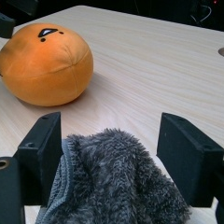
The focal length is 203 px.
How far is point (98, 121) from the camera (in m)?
0.26
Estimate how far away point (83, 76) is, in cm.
26.3
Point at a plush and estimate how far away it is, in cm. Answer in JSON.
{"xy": [45, 63], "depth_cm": 23.7}
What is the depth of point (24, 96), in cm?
26.4
